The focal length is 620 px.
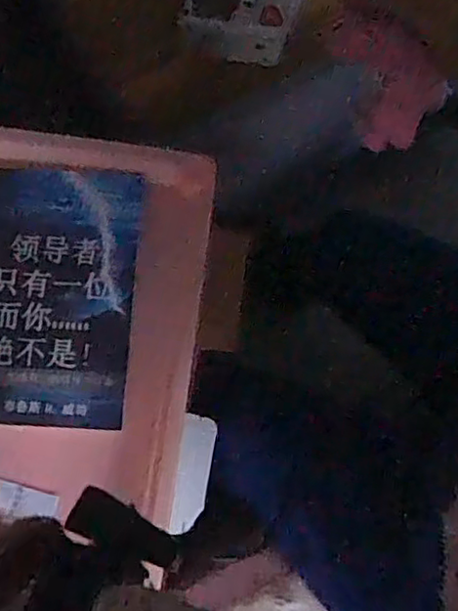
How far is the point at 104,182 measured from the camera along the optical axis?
1.675ft

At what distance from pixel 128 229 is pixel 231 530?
31.2 cm

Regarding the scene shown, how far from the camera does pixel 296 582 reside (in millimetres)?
604

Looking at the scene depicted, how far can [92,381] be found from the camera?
0.50 m

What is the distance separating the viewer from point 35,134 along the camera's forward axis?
1.663 ft

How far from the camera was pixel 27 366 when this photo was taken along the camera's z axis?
496mm

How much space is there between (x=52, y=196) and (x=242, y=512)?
0.35m

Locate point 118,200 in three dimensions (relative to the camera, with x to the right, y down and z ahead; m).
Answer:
(-0.093, -0.087, 0.514)

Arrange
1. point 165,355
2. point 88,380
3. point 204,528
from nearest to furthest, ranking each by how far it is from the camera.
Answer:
point 88,380, point 165,355, point 204,528

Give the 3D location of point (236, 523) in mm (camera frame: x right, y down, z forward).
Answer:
(7, 211, 622)

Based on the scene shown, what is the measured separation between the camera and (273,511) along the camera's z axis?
2.060 ft

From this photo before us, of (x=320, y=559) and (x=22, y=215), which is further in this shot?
(x=320, y=559)

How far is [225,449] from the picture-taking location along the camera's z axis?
640 mm

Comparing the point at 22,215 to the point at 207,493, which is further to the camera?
the point at 207,493

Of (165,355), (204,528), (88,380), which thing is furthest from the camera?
(204,528)

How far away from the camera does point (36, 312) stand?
501mm

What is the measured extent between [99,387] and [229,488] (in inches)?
8.11

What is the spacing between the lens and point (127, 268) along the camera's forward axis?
51.5 cm

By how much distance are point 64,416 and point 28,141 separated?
22.7cm

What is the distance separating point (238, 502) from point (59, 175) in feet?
1.17

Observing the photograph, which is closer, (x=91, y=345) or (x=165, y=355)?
(x=91, y=345)

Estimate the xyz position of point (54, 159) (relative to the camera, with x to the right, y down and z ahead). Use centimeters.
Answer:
(-14.6, -12.1, 50.9)

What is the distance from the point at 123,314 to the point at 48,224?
0.10 meters
